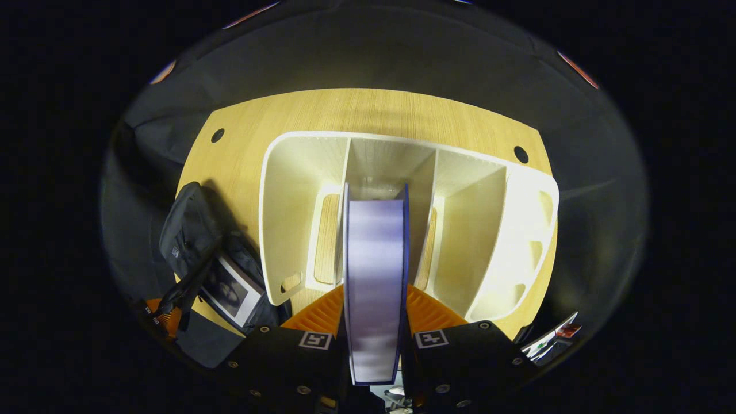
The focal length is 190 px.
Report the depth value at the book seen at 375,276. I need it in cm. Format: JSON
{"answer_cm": 10.4}
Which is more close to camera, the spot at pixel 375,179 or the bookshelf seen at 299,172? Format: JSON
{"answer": "bookshelf seen at 299,172"}
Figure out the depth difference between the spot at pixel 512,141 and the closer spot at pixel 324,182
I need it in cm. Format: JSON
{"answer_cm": 5.1}
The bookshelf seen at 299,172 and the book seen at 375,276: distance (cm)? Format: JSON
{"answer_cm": 18.3}
